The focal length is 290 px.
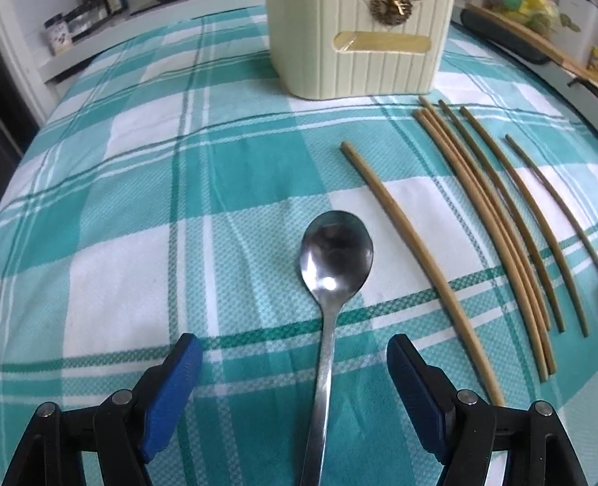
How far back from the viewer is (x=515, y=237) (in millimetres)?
152

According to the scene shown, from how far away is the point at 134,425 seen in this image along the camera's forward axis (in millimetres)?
59

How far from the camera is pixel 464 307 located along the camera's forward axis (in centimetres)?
13.2

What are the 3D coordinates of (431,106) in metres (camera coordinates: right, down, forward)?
(0.124, -0.130, 0.231)

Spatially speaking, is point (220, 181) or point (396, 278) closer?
point (396, 278)

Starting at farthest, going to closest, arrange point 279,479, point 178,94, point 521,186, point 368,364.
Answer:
1. point 178,94
2. point 521,186
3. point 368,364
4. point 279,479

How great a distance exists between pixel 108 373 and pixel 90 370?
14mm

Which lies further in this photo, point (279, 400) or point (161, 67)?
point (161, 67)

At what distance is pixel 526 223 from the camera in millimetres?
163

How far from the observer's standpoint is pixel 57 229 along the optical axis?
0.557 ft

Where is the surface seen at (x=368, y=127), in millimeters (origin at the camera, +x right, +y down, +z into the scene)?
(54, -92, 213)

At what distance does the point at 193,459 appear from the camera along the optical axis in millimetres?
96

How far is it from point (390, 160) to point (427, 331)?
119 millimetres

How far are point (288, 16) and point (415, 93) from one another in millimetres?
145

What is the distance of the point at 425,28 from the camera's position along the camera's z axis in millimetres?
187

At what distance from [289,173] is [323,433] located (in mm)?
151

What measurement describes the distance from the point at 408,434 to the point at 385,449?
0.48 inches

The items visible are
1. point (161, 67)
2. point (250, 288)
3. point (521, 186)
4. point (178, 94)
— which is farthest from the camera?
point (161, 67)

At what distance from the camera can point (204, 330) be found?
13.0cm

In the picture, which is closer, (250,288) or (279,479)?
(279,479)

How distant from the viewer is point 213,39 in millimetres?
367

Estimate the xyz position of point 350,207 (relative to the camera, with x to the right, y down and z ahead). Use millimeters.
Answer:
(30, -21, 169)

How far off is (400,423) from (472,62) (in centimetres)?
48.2
